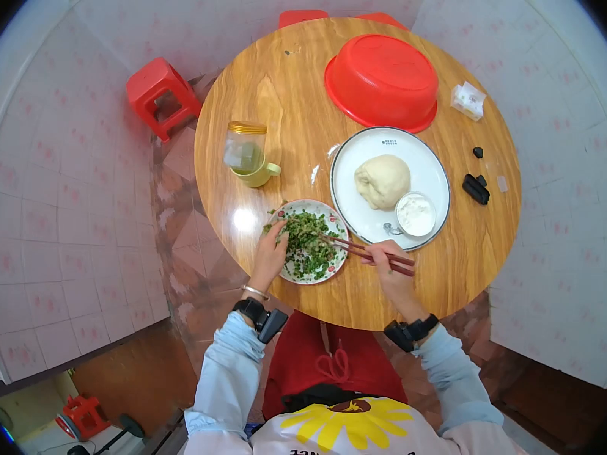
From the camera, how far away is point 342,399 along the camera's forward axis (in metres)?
0.305

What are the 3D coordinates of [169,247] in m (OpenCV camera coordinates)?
(-0.863, 0.129, 1.333)

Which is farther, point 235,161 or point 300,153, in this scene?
point 300,153

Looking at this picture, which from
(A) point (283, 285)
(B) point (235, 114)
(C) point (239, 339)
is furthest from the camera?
(B) point (235, 114)

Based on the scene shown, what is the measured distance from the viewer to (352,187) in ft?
1.900

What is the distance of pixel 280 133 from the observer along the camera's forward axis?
2.035 ft

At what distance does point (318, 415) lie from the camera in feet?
0.728

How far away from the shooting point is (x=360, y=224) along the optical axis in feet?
1.859

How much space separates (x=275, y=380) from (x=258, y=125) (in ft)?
1.771

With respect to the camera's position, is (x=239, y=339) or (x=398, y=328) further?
(x=398, y=328)

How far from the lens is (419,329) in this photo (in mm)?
339

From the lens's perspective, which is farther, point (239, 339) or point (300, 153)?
point (300, 153)

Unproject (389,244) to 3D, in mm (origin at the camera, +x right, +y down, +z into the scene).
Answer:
(147, 29, 382)

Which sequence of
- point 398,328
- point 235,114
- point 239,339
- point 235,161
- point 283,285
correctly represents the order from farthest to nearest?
point 235,114 > point 283,285 > point 235,161 > point 398,328 > point 239,339

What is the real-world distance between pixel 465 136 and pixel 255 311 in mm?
834

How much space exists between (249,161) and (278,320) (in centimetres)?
33.5

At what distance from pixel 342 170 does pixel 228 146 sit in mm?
292

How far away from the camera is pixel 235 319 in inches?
14.41

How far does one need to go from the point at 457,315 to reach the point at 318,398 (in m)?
1.582

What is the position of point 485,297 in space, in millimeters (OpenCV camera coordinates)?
(1382, 527, 1316)

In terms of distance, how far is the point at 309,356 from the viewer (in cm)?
45.0

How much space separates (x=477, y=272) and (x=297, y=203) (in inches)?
23.30

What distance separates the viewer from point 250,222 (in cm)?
59.2
